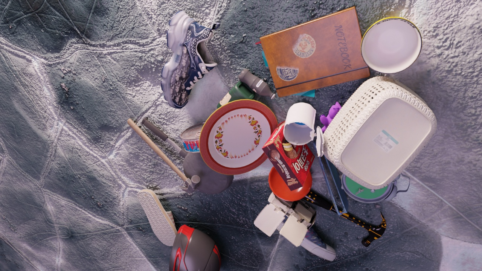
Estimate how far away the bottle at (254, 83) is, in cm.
91.8
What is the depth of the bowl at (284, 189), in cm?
98.3
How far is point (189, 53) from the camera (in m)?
0.888
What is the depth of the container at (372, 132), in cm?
76.7
